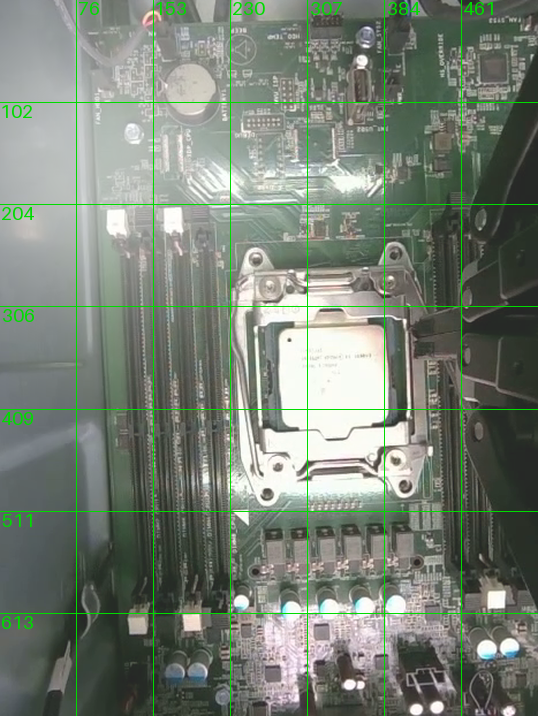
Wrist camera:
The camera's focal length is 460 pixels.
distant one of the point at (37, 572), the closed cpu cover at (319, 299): The closed cpu cover at (319, 299)
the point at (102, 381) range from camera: 18 centimeters
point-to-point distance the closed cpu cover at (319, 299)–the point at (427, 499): 9 centimeters
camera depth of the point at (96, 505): 18 centimeters
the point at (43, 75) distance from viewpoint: 15 centimeters
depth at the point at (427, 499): 18 centimeters
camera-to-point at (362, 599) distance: 18 centimeters
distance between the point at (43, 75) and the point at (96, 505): 15 centimeters
